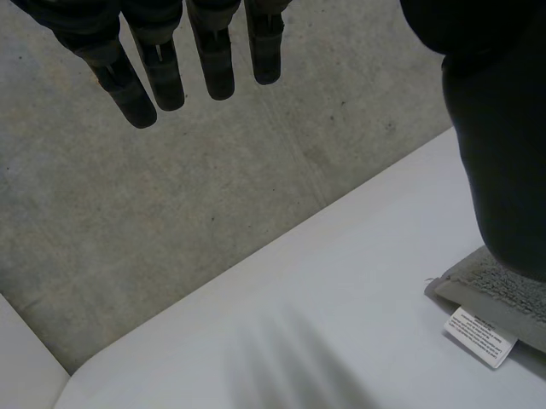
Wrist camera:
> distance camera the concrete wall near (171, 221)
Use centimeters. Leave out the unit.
61.5
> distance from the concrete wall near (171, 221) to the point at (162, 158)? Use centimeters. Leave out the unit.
11.6
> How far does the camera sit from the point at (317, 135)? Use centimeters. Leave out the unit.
67.5
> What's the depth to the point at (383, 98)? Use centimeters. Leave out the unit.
70.4
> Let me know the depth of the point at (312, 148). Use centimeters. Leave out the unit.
67.5
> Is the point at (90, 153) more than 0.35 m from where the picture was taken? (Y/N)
Y.
